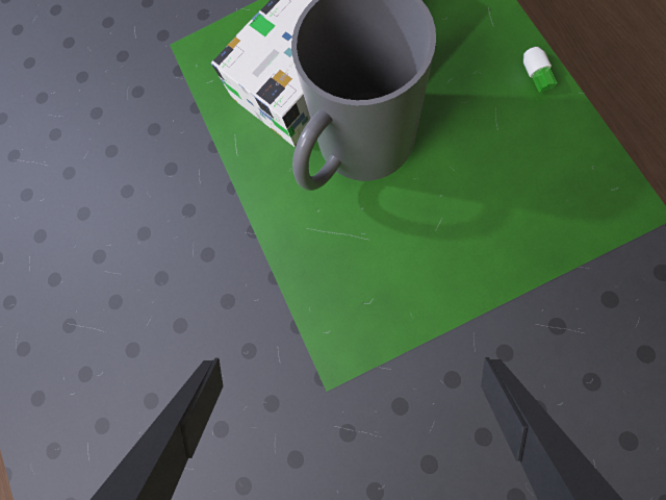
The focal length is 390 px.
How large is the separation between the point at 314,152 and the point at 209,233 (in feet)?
0.36

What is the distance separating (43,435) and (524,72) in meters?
0.48

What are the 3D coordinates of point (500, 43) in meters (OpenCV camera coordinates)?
(0.138, -0.171, 0.325)

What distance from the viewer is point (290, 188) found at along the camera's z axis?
1.049ft

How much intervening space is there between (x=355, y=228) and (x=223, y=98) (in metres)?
0.17

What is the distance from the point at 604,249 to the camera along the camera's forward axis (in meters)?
0.29

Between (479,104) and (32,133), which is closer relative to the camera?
(479,104)

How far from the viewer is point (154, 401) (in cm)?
29.9

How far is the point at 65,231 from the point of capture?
33.4 cm

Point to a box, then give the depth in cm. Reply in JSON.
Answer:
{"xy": [267, 69], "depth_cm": 28.8}

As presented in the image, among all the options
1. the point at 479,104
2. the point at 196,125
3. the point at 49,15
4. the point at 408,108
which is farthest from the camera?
the point at 49,15

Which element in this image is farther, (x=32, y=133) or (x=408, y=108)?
(x=32, y=133)

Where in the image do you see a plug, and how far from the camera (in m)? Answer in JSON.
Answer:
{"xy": [539, 69], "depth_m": 0.306}

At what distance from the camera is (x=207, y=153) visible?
0.33 m

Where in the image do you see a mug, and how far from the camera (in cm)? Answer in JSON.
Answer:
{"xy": [361, 69], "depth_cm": 29.6}

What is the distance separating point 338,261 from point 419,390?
4.34 inches

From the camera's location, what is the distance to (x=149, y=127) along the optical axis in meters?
0.34

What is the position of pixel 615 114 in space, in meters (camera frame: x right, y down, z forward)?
(0.869, -0.418, 1.208)

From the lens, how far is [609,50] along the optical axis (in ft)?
4.10

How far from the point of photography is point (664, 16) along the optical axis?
1.25 meters
